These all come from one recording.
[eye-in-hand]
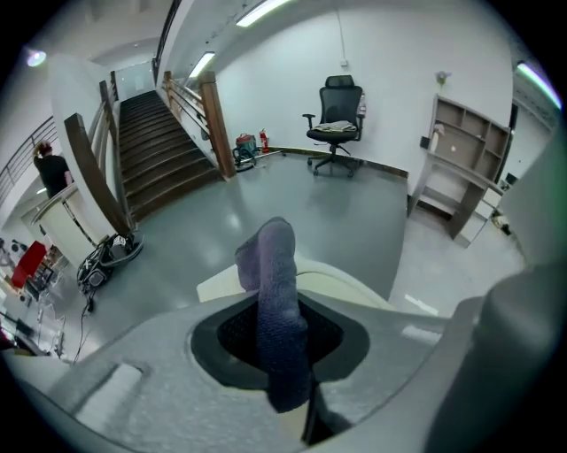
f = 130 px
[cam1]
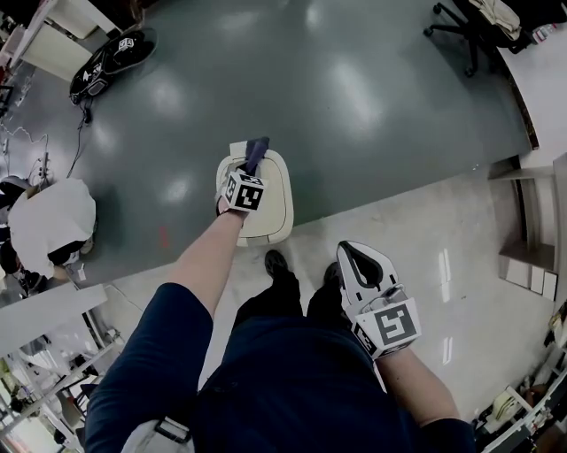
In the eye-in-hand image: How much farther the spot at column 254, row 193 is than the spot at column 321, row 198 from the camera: 18.1 centimeters.
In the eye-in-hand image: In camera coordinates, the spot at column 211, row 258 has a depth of 66.4 centimeters.
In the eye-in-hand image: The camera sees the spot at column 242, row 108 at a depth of 236.4 centimeters.
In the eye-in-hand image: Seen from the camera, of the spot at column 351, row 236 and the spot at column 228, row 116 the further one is the spot at column 228, row 116.
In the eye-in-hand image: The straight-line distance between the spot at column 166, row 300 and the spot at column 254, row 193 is 102.7 centimeters.
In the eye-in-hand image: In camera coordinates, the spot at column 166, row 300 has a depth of 47.6 centimeters.
